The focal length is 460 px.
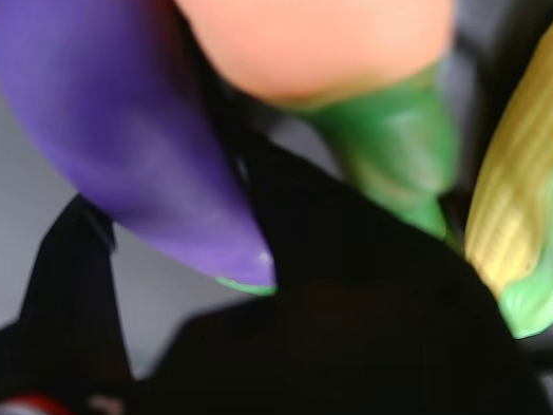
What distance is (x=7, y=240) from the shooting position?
17.3cm

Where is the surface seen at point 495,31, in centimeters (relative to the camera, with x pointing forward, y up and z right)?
(9.3, 4.2, 5.4)

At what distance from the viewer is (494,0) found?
0.087m

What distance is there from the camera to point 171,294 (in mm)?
192

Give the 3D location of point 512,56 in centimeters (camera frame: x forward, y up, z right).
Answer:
(9.8, 3.8, 6.1)

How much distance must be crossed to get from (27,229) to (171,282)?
0.215ft

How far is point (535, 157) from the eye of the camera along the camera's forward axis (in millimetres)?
84

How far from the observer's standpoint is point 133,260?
175 millimetres

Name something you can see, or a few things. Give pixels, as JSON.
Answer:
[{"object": "brinjal", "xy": [96, 97]}]

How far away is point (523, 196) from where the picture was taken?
0.290ft

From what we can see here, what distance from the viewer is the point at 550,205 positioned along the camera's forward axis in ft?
0.273

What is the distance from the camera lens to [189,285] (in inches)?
7.32
